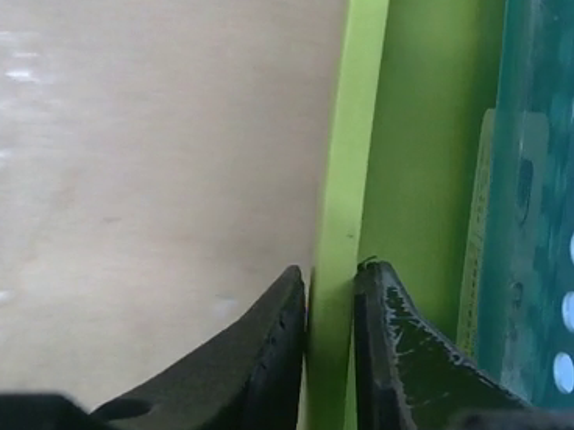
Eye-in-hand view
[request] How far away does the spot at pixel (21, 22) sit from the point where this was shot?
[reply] Approximately 0.196 metres
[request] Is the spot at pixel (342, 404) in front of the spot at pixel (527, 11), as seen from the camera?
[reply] Yes
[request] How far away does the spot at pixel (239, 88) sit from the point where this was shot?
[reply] Approximately 0.207 metres
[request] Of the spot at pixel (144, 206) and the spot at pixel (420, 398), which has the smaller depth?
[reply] The spot at pixel (420, 398)
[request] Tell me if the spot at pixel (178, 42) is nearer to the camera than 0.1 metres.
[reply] No
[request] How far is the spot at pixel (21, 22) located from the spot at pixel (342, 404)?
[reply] Approximately 0.142 metres
